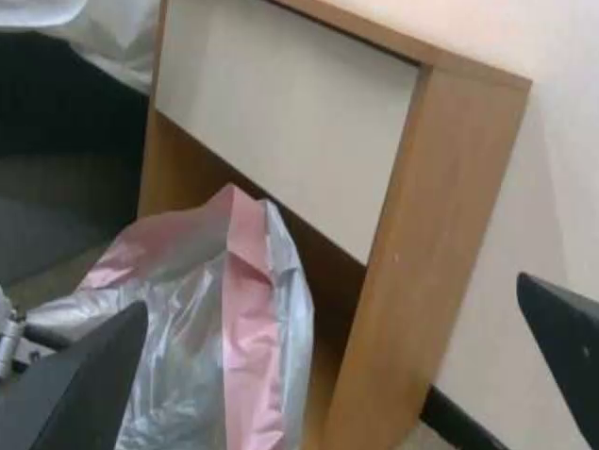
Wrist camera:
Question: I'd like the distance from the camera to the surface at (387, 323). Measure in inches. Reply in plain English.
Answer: The camera sees the surface at (387, 323) at a depth of 19.8 inches.

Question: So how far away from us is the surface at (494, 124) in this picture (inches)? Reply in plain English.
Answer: The surface at (494, 124) lies at roughly 22.0 inches from the camera.

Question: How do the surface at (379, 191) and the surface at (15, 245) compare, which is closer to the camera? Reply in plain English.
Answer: Looking at the surface at (379, 191) and the surface at (15, 245), what sits nearer the lens is the surface at (379, 191).

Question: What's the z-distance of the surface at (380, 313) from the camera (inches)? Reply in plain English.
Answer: The distance from the camera to the surface at (380, 313) is 18.7 inches.

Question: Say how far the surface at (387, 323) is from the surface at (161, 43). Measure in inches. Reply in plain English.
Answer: The direct distance between the surface at (387, 323) and the surface at (161, 43) works out to 15.6 inches.

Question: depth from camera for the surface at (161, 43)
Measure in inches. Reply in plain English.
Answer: The range from the camera to the surface at (161, 43) is 24.2 inches.

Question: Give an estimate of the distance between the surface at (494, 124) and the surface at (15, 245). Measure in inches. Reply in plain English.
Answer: Taking depth into account, the surface at (494, 124) and the surface at (15, 245) are 27.3 inches apart.

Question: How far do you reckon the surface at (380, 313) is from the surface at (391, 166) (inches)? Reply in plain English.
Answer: Between the surface at (380, 313) and the surface at (391, 166), the distance is 4.8 inches.

